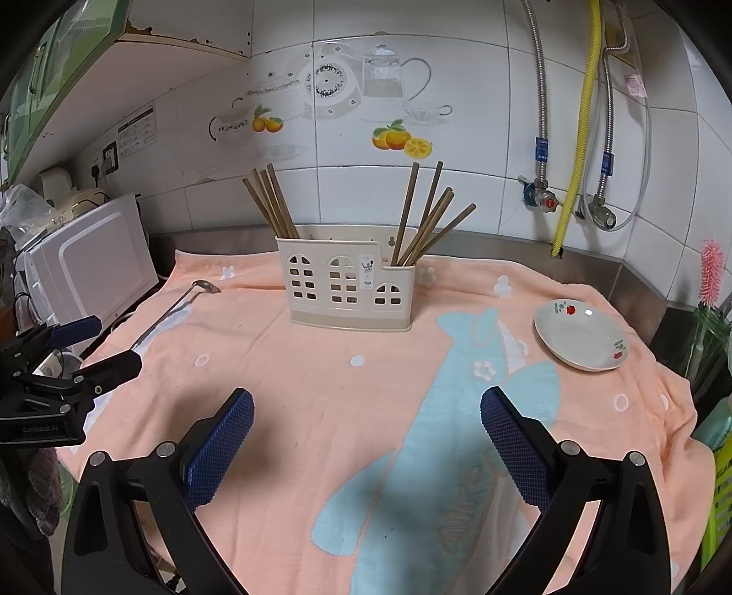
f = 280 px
**Question:** Pixel [581, 339] vs pixel [191, 177], which is nearer the lens?
**Answer:** Pixel [581, 339]

**Question:** dist the small plate at [581, 337] to pixel [245, 143]? [millimetres]
**Answer:** 703 mm

**Question:** From where the camera stands, is pixel [245, 143] or the small plate at [581, 337] closer?
**Answer:** The small plate at [581, 337]

**Question:** Who's farther from the camera here, pixel [592, 370] or pixel [230, 511]?
**Answer:** Pixel [592, 370]

**Question:** Range to pixel [433, 338]? [millimetres]
**Answer:** 412 mm

**Question:** At what distance from the camera does pixel [355, 273] appear? [millimetres]
**Answer:** 376 mm

